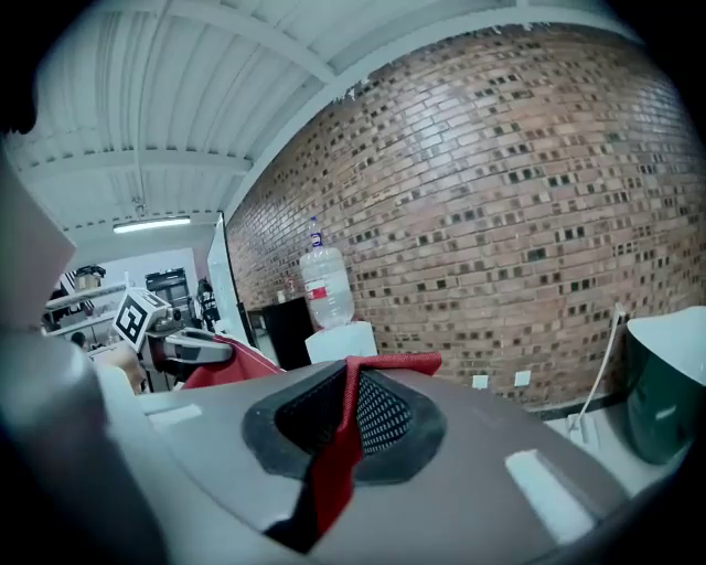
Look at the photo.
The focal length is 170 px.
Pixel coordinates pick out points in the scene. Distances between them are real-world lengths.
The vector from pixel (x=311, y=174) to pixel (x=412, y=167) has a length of 0.771 metres.
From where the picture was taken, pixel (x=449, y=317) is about 0.808 metres away.
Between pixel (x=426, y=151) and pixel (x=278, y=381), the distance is 1.035 metres.
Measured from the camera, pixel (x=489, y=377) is 0.708 metres away.
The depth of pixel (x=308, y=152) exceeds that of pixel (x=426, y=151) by 0.430 metres.
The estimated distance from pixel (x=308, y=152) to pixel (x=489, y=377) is 1.983 metres.
